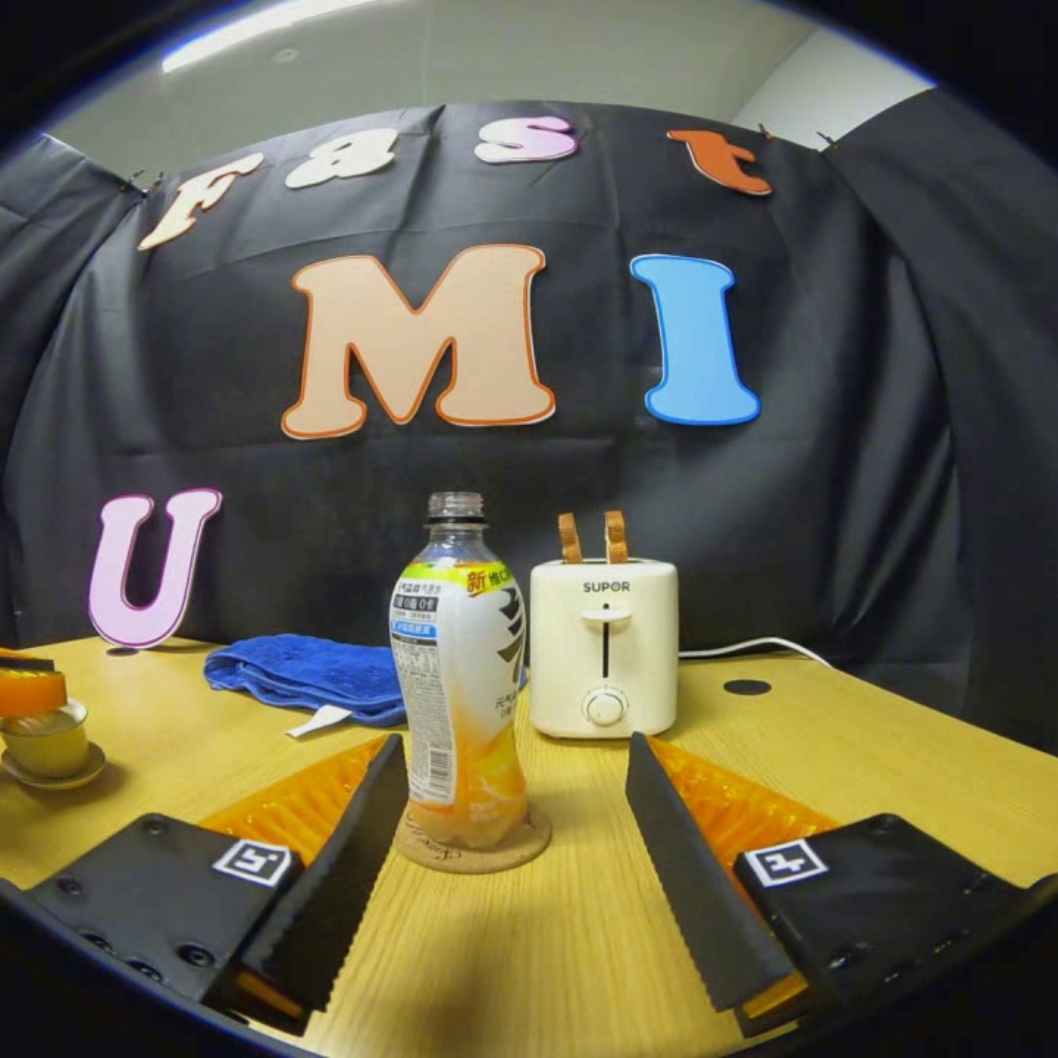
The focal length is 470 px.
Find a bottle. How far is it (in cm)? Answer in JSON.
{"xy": [457, 604], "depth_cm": 17.3}
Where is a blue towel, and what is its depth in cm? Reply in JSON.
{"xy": [294, 670], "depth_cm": 40.8}
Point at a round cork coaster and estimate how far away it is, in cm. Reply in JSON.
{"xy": [463, 861], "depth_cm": 17.8}
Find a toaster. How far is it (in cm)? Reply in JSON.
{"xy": [601, 607], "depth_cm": 31.5}
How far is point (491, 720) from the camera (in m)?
0.185
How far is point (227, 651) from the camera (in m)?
0.415
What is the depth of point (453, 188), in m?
0.481
